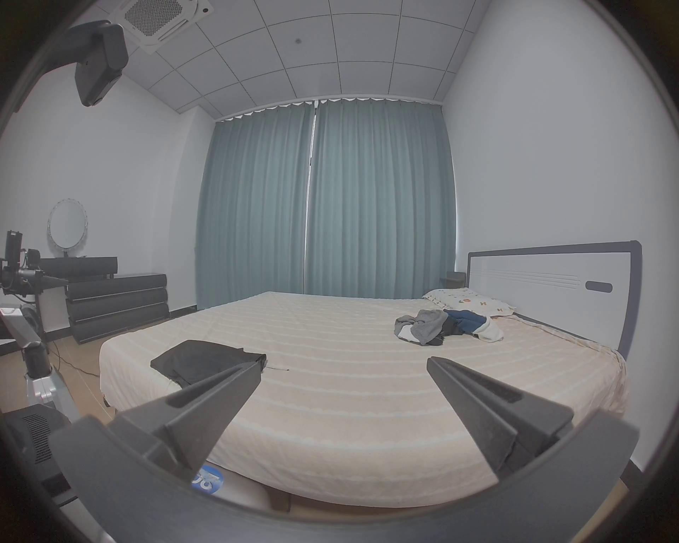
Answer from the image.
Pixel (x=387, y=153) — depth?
The camera is 1.88 m from pixel (x=387, y=153).
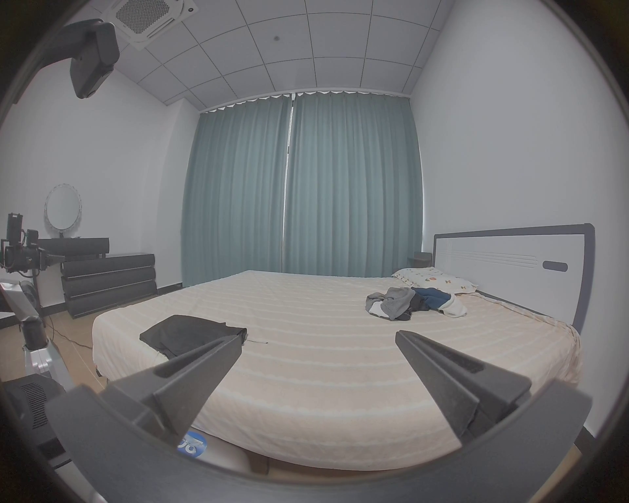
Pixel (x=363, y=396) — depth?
The camera is 0.29 m from pixel (x=363, y=396).
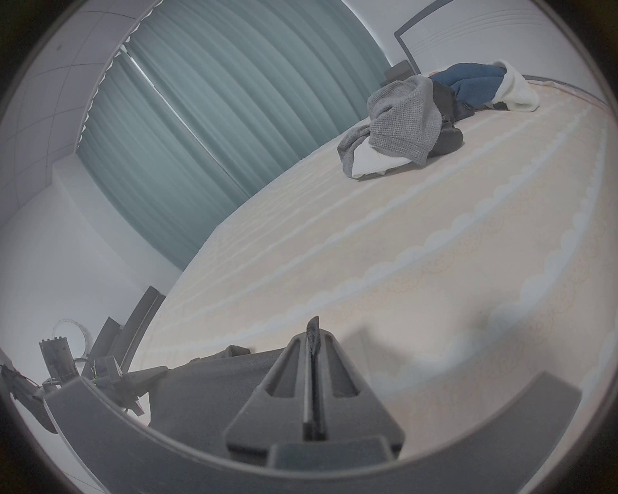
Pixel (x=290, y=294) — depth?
The camera is 0.18 m from pixel (x=290, y=294).
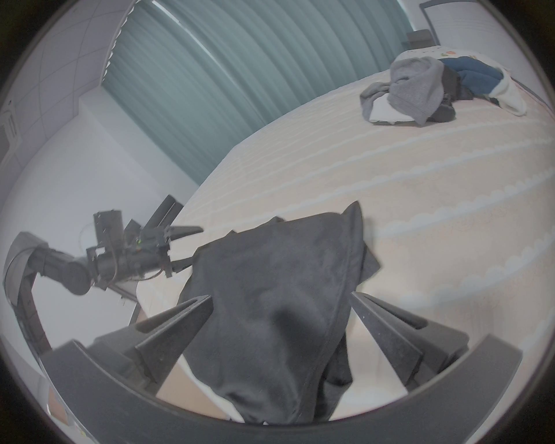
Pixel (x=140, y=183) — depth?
The camera is 1.86 m from pixel (x=140, y=183).
